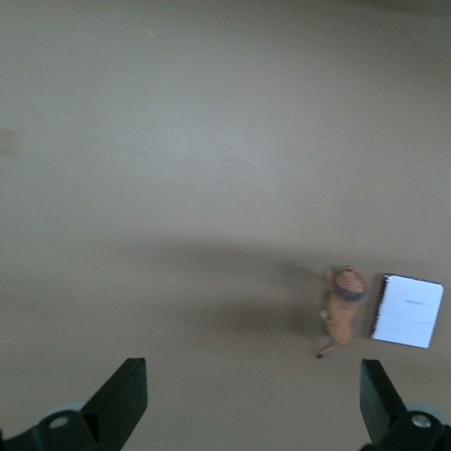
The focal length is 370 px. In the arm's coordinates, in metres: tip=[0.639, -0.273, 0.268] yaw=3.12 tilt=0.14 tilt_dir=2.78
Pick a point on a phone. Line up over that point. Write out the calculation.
Phone: pixel (407, 311)
Where the gripper would land: (239, 252)
Offset right in the image: about 0.209 m
Offset up in the image: about -0.084 m
Image right, in the arm's axes = (cos(yaw), sin(yaw)) = (cos(3.12), sin(3.12)) = (-1.000, 0.022)
Image up, in the arm's axes = (-sin(yaw), cos(yaw)) = (-0.022, -1.000)
Move = offset right * image right + offset up * image up = 0.209 * (-1.000, 0.022) + (-0.084) * (-0.022, -1.000) = (-0.207, 0.089) m
Target = tip + move = (0.639, -0.273) + (-0.207, 0.089) = (0.432, -0.184) m
Distance to move = sqrt((-0.207)^2 + 0.089^2) = 0.225 m
Lined up already (within 0.02 m)? 0.225 >= 0.02, so no
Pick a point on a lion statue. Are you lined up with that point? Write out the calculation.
Lion statue: pixel (343, 310)
Where the gripper would land: (239, 252)
Offset right in the image: about 0.113 m
Offset up in the image: about -0.063 m
Image right, in the arm's axes = (cos(yaw), sin(yaw)) = (cos(3.12), sin(3.12)) = (-1.000, 0.022)
Image up, in the arm's axes = (-sin(yaw), cos(yaw)) = (-0.022, -1.000)
Move = offset right * image right + offset up * image up = 0.113 * (-1.000, 0.022) + (-0.063) * (-0.022, -1.000) = (-0.112, 0.065) m
Target = tip + move = (0.639, -0.273) + (-0.112, 0.065) = (0.527, -0.208) m
Distance to move = sqrt((-0.112)^2 + 0.065^2) = 0.129 m
Lined up (within 0.02 m)? 0.129 >= 0.02, so no
